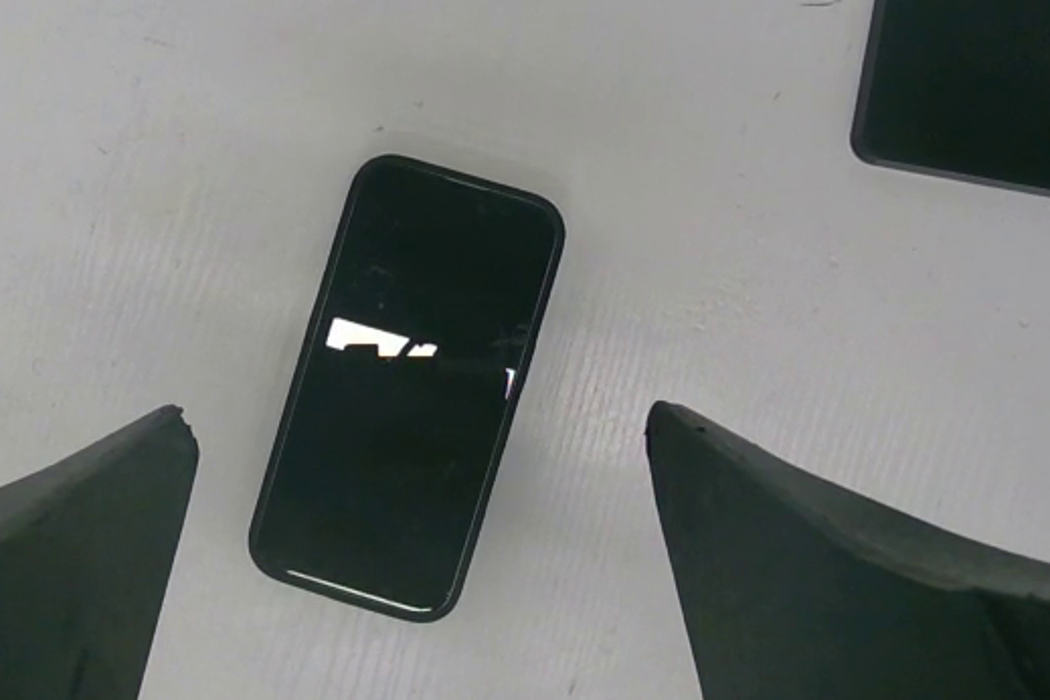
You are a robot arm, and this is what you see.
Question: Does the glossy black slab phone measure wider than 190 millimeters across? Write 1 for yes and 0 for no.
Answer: 0

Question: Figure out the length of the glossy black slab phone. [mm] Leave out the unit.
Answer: 150

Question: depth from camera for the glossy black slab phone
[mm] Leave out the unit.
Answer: 267

